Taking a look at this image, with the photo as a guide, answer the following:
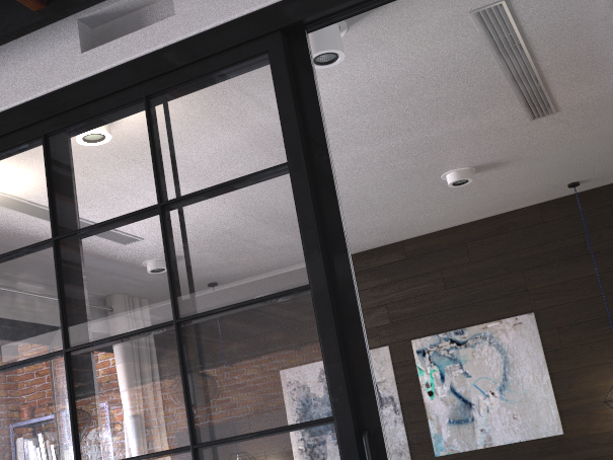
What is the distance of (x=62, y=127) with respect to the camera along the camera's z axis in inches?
119

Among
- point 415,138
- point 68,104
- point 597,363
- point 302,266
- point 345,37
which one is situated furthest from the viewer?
point 597,363

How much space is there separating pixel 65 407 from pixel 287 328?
800 mm

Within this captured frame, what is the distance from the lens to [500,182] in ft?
19.5

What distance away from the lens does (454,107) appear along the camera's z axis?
4567mm

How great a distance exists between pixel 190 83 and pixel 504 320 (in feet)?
13.9

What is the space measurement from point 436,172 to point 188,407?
321cm

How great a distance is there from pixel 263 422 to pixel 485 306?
14.1ft

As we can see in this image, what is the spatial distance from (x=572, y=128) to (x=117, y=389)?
3.38m

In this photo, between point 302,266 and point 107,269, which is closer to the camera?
point 302,266

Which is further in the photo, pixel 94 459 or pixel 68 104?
pixel 68 104

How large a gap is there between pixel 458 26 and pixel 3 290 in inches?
81.9

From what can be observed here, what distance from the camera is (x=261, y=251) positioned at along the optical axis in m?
2.65

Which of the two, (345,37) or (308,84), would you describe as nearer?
(308,84)

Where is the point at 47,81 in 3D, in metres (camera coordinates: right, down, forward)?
(-0.89, -0.51, 3.06)

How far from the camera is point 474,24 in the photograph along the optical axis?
12.3 ft

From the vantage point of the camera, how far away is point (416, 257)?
22.6 feet

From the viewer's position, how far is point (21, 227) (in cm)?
303

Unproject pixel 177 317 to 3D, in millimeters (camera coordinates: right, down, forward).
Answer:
(-390, 266, 2711)

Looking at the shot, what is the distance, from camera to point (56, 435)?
2.81 meters

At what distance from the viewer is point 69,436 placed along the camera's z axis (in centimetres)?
279

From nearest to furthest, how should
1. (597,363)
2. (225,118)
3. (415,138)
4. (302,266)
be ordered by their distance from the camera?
(302,266) < (225,118) < (415,138) < (597,363)

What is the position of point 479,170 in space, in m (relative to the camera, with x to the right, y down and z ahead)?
(1.08, -0.37, 5.62)
